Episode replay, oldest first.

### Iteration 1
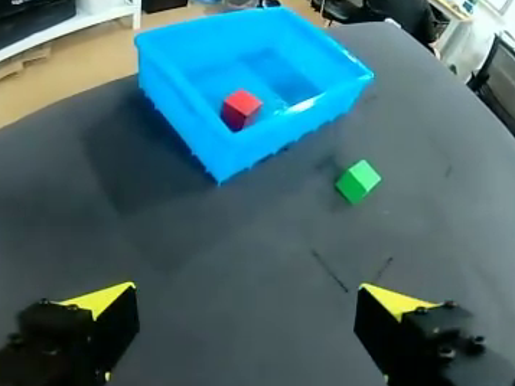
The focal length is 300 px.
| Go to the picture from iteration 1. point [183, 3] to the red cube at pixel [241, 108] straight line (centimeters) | 194.8 |

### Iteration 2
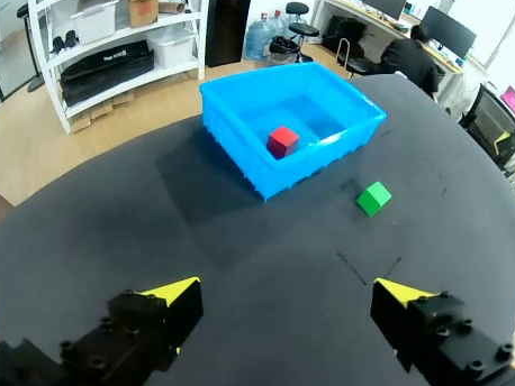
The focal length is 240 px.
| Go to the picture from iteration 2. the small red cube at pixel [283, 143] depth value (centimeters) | 29.1 |
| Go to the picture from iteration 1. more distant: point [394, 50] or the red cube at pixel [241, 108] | point [394, 50] |
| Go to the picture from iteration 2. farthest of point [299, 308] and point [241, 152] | point [241, 152] |
